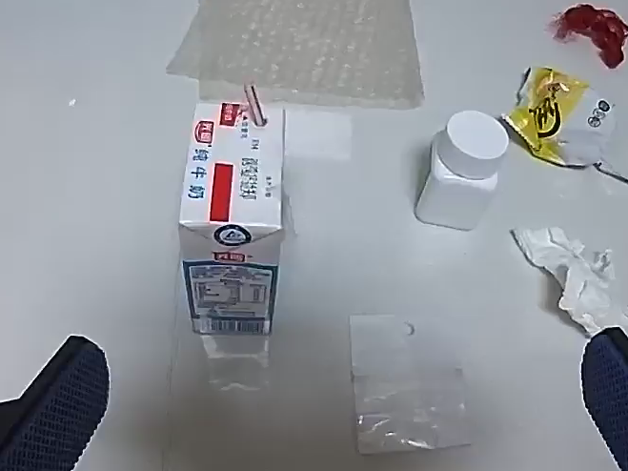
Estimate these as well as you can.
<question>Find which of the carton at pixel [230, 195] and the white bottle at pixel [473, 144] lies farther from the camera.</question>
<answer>white bottle</answer>
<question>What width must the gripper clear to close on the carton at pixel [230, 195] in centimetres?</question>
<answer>3.9</answer>
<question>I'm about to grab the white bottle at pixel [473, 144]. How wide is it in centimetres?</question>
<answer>4.0</answer>
